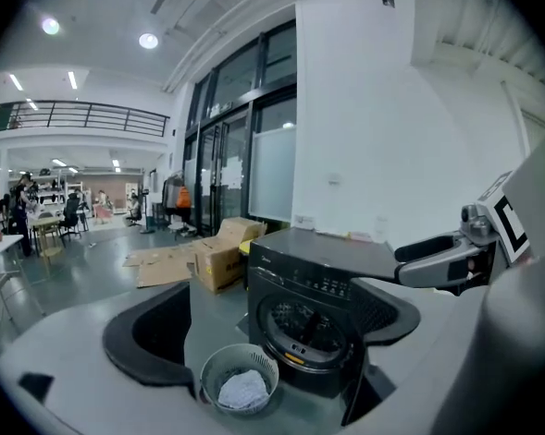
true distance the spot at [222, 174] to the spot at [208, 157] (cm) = 68
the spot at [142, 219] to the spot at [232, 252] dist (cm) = 478
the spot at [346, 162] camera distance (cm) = 105
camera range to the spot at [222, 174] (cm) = 241
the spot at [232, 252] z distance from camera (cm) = 142
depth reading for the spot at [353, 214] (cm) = 108
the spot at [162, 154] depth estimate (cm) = 376
